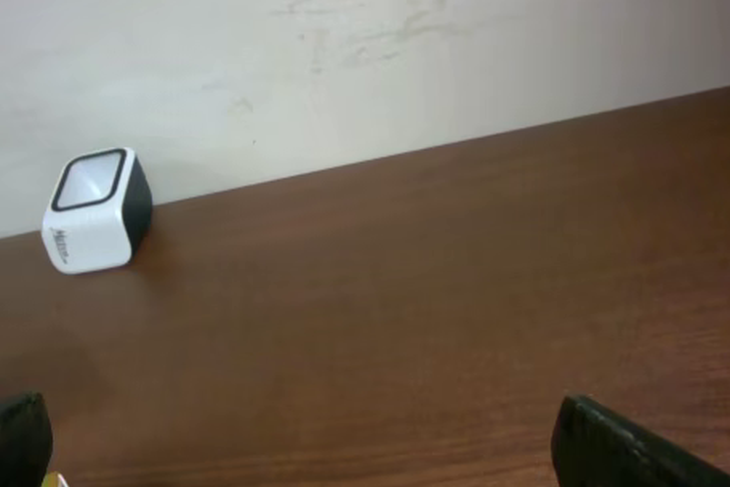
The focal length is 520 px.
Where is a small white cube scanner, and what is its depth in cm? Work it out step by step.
Position in the image: (96, 221)
Edge pixels: (44, 220), (151, 201)
Span in the image = √((151 - 44)² + (220 - 201)²) = 109 px
Real span ≈ 11.5 cm
Depth = focal length · real span / span in the image = 520 · 11.5 / 109 = 54.9 cm
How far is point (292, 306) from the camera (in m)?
0.408
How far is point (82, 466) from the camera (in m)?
0.317
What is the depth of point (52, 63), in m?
0.571
